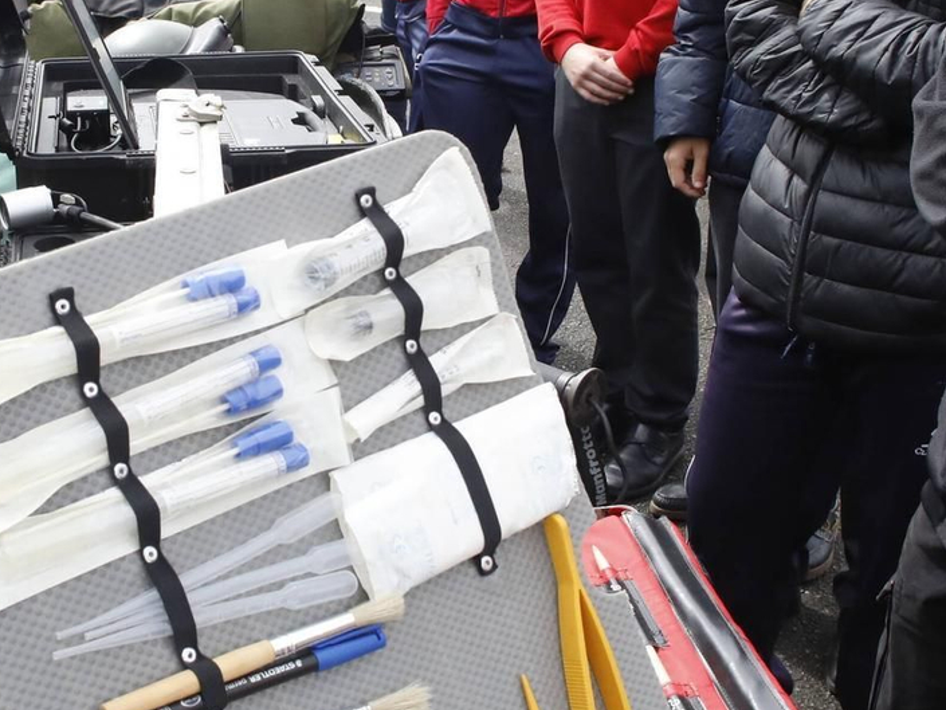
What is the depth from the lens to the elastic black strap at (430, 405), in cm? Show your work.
Opposite edges: (366, 187), (496, 570)
Actual size across the view ≈ 34.6 cm
Size in the image = √((496 - 366)² + (570 - 187)²) = 404 px
Focal length ≈ 1360 px
Depth = focal length · actual size / size in the image = 1360 · 34.6 / 404 = 116.5 cm
